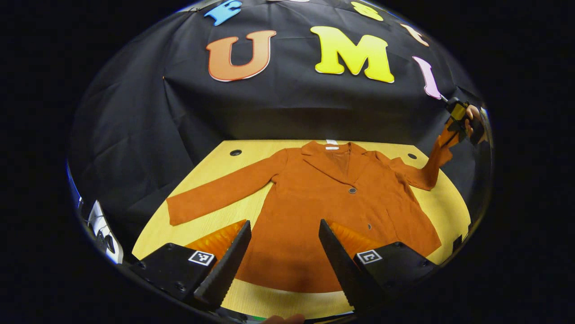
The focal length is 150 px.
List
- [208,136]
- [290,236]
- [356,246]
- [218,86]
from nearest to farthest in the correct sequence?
1. [356,246]
2. [290,236]
3. [218,86]
4. [208,136]

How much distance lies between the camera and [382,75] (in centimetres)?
35.8

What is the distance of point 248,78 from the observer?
1.447ft

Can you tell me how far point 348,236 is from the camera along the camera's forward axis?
0.103 metres

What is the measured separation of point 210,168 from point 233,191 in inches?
7.58

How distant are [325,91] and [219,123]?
48.5 centimetres

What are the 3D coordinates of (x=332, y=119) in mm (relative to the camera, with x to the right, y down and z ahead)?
(186, -208, 532)

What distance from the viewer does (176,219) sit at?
0.856ft

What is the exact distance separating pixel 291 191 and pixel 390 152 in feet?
1.606

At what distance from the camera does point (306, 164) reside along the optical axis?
46.5cm

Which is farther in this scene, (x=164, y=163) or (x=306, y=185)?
(x=164, y=163)

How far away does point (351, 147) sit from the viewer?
0.523 metres

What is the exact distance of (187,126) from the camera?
0.573 m

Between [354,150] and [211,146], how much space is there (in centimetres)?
69.0

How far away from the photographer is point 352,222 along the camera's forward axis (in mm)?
254

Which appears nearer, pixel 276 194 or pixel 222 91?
pixel 276 194

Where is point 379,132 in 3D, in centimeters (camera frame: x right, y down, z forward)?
(42.5, -17.0, 54.3)

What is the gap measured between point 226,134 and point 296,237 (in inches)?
23.90

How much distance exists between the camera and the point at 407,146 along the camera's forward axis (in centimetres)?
55.4

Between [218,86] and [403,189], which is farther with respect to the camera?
[218,86]

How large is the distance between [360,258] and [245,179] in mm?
386

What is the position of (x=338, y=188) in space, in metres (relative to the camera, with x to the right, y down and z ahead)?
(0.136, 0.069, 0.353)

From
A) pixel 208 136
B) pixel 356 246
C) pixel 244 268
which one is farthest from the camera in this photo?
pixel 208 136
